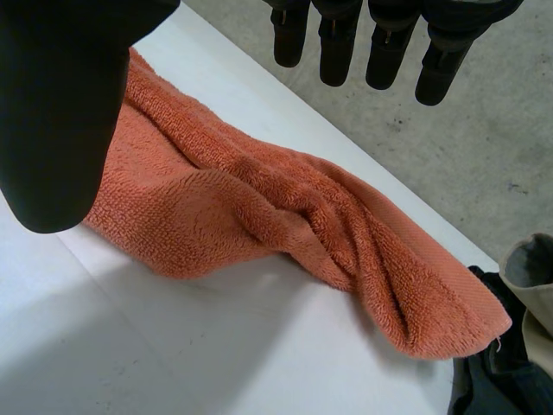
40 inches: is the spot at pixel (369, 89) farther than that from the camera? Answer yes or no.
no
From the camera's point of view, is the spot at pixel (251, 261) or the spot at pixel (208, 96) farther away? Tell me briefly.
The spot at pixel (208, 96).
Identify whichever of the spot at pixel (476, 156) and the spot at pixel (206, 273) lies farther from the camera. Tell me briefly.
The spot at pixel (476, 156) is more distant.
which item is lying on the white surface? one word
Towel
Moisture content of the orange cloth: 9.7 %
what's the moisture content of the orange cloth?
The orange cloth's moisture content is 9.7 %.
Tell me the distance between the camera and the spot located at (501, 380). Tell me briefly.
It's 9 inches away.
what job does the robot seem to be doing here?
It seems to be handling a towel, maybe to fold or straighten it.
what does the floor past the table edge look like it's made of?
It looks like concrete.
